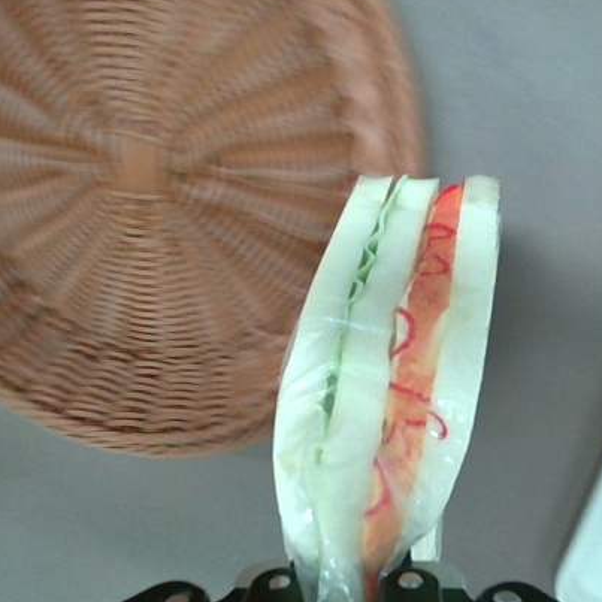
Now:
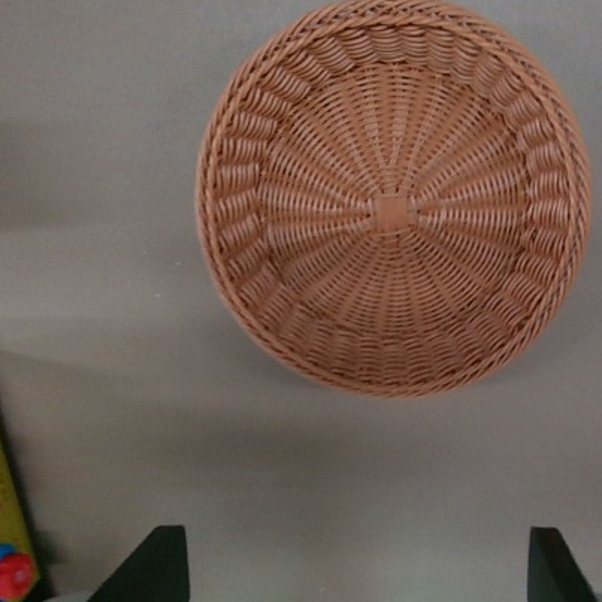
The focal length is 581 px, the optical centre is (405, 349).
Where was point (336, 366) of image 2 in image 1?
[1, 368]
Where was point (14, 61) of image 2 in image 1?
out of view
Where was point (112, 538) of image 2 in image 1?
out of view
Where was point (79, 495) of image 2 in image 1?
out of view
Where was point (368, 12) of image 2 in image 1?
out of view
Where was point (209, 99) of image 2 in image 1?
out of view
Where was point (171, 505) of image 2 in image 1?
out of view
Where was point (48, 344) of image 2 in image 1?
out of view
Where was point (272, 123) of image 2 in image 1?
out of view
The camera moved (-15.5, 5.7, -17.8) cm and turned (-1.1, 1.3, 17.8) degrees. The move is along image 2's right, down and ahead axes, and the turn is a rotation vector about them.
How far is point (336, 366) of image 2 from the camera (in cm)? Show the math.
In image 1: (1, 368)
Lens distortion: small
With the camera's turn undone = (1, 368) rotated by (1.1, -1.3, -17.8) degrees = (6, 483)
Disparity in x = 6 − 336 = -330 px
Pixels from centre = 6 − 405 = -399 px
Depth = (focal length × move right − pixels from centre × move ahead) ÷ disparity = (581 × (-15.5) − (-399) × (-17.8)) ÷ (-330) = (-9005.5 − 7102.2) ÷ (-330) = -16107.7 ÷ (-330) = 48.8 cm
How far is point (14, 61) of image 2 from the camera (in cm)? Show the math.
In image 1: out of view, so can't triangulate
Depth ≈ 44.1 cm
